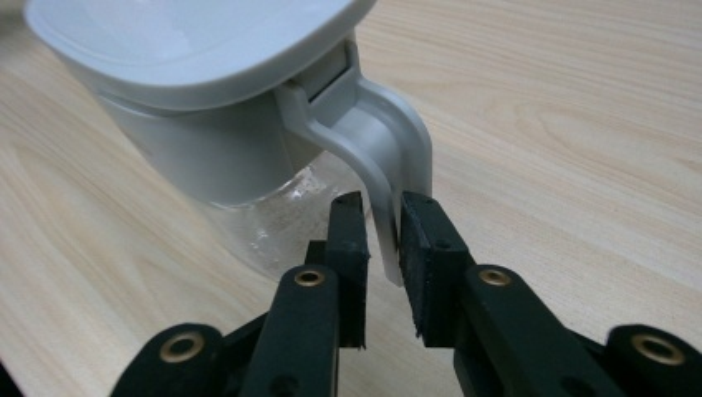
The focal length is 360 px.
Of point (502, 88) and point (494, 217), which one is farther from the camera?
point (502, 88)

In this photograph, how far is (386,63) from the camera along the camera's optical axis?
0.248 meters

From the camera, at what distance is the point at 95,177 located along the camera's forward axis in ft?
0.707

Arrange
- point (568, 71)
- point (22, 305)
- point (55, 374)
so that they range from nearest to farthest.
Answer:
1. point (55, 374)
2. point (22, 305)
3. point (568, 71)

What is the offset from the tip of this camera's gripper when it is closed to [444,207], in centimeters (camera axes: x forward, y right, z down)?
(6.6, 3.8, -0.2)

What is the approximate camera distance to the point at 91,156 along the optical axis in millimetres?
226

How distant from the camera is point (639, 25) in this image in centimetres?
24.3

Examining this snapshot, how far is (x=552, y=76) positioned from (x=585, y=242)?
0.382ft

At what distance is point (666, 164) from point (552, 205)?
0.065 metres

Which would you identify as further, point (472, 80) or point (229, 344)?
point (472, 80)

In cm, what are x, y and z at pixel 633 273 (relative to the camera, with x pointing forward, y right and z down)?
(15.1, 11.9, 3.2)

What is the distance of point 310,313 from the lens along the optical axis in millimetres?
61

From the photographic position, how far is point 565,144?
0.631 ft

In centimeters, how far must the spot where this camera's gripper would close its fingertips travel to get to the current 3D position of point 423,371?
6.8

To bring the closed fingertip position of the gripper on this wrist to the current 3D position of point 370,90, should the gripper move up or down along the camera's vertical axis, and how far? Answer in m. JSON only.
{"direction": "up", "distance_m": 0.036}

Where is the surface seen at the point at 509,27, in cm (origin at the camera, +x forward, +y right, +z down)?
(25.7, 11.4, -12.3)

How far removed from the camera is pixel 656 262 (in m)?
0.152

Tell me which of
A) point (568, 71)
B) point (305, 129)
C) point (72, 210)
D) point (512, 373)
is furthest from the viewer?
point (568, 71)

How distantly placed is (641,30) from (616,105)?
3.19 inches

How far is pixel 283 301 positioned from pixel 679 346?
0.064m

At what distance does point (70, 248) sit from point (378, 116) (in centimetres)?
18.4

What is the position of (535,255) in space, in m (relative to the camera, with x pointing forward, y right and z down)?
(0.160, 0.083, 0.026)

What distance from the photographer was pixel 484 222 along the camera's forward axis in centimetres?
17.1

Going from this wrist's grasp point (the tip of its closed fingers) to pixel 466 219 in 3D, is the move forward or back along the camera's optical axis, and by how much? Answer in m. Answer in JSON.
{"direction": "forward", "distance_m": 0.061}

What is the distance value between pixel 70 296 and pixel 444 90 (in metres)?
0.232

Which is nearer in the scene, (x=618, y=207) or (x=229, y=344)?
(x=229, y=344)

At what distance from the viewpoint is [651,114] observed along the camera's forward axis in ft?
0.649
